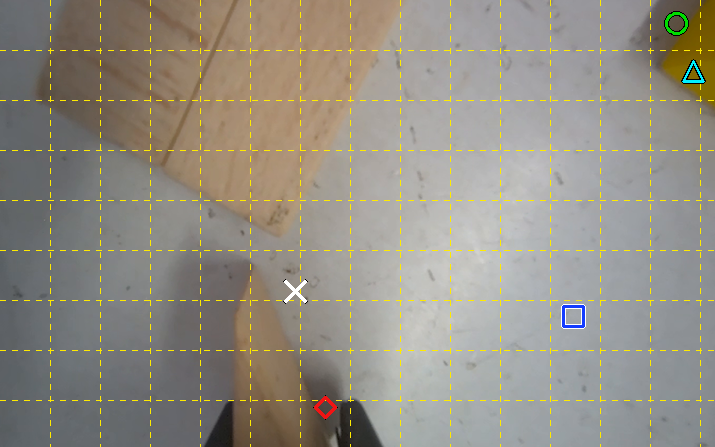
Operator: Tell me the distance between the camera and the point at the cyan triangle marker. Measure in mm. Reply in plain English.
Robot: 92 mm or so.
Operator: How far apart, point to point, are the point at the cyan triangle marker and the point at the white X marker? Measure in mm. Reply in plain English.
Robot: Estimated: 101 mm.
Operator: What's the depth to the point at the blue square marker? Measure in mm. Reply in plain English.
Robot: Estimated at 106 mm.
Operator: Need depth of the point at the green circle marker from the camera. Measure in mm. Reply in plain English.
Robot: It's roughly 96 mm from the lens.
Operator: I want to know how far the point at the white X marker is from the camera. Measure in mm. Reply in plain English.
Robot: I'd estimate 93 mm.
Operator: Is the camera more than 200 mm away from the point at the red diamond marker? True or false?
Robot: False
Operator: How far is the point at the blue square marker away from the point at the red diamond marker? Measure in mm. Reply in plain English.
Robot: About 70 mm, straight-line.
